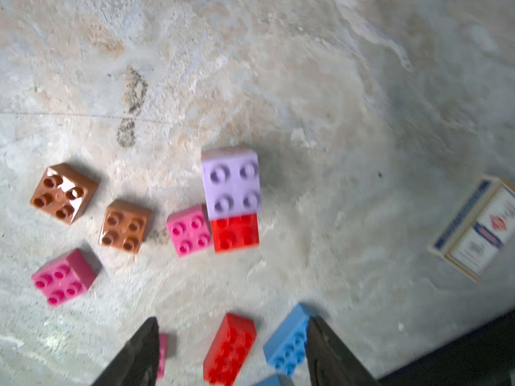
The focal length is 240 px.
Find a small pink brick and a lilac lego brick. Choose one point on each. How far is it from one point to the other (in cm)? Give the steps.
Small pink brick: at (64, 277), depth ≈ 18.9 cm
Lilac lego brick: at (228, 165), depth ≈ 14.5 cm
Offset across the image ≈ 15.1 cm
Depth offset = 18.9 - 14.5 = 4.4 cm
Total distance = √(offset across the image² + depth offset²) = √(15.1² + 4.4²) = 15.7 cm
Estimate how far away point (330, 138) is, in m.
0.210
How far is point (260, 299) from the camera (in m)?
0.246
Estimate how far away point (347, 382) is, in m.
0.065
